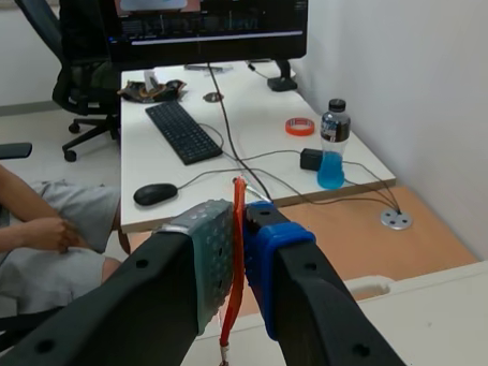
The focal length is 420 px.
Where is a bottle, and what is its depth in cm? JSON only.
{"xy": [336, 121], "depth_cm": 94.5}
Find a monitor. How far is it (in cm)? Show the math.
Location: (177, 9)
Edges: (101, 11), (307, 11)
Apparent size = 307 - 101 = 206 px
Physical size ≈ 59.1 cm
Distance = focal length · physical size / apparent size = 420 · 59.1 / 206 = 120.5 cm
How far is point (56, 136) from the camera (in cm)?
265.3
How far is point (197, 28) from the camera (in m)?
1.229
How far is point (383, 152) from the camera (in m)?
1.168
